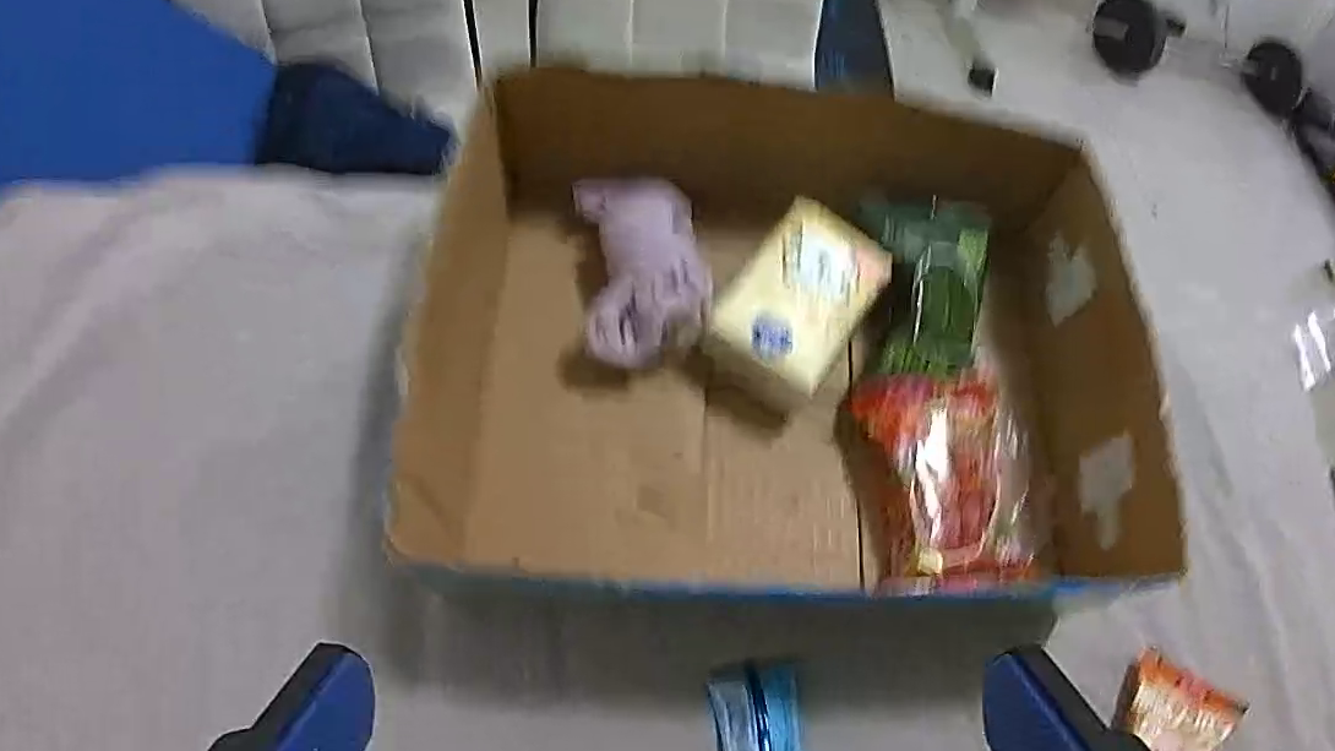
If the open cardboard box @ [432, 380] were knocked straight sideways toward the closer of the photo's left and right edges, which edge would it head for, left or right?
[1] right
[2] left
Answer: 2
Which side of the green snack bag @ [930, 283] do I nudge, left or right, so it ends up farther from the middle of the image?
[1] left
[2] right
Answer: 1
